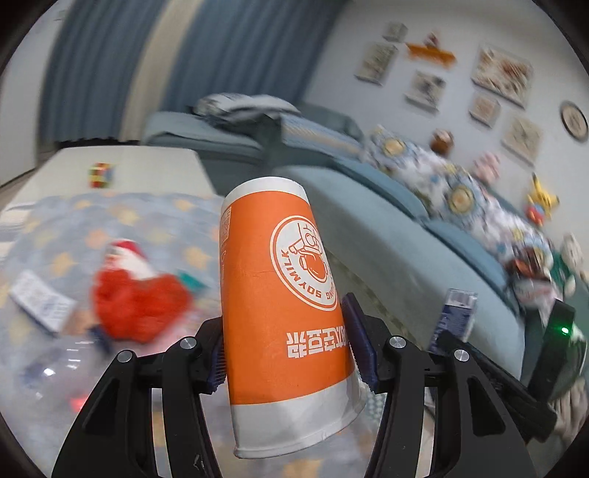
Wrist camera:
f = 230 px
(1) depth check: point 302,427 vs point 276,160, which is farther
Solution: point 276,160
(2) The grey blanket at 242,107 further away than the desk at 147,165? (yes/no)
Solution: Yes
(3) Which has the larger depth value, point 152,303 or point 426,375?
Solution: point 152,303
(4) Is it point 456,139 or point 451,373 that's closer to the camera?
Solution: point 451,373
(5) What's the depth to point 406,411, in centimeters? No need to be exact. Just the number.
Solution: 4
